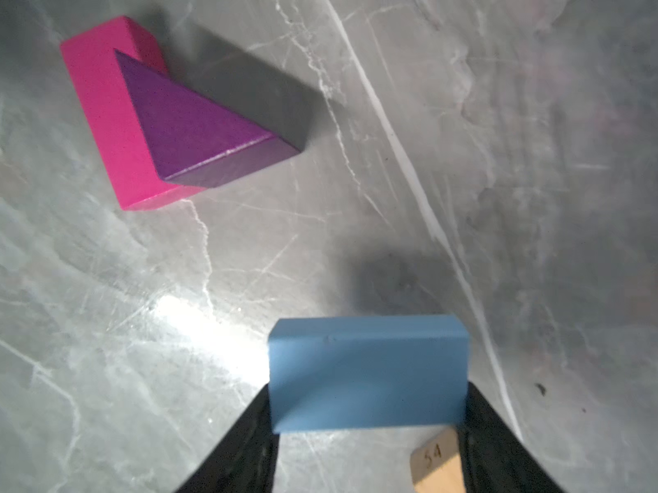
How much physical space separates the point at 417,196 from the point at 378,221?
19 millimetres

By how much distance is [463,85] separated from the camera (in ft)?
0.36

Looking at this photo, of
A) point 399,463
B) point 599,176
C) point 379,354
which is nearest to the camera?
point 379,354

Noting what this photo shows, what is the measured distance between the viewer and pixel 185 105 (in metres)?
0.10

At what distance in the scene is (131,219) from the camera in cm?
13.2

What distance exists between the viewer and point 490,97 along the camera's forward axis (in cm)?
10.9

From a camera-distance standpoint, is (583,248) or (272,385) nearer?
(272,385)

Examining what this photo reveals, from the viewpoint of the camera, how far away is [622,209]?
107 mm

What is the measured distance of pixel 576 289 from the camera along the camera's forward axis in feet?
0.37

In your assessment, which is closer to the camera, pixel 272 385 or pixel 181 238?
pixel 272 385

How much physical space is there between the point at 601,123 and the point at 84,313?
0.24 metres

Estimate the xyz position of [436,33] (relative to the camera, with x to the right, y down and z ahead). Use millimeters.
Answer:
(44, -82, 109)

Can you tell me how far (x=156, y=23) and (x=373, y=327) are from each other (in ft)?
0.48

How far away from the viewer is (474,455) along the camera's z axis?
0.258 feet

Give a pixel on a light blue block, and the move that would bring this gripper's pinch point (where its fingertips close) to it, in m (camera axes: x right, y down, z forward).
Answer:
[368,371], offset (-0.001, -0.016, -0.013)

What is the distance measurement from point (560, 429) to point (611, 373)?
33 millimetres

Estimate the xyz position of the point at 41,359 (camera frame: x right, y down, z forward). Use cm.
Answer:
(-13.7, 5.1, 14.6)

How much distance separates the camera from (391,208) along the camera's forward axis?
11.8 cm
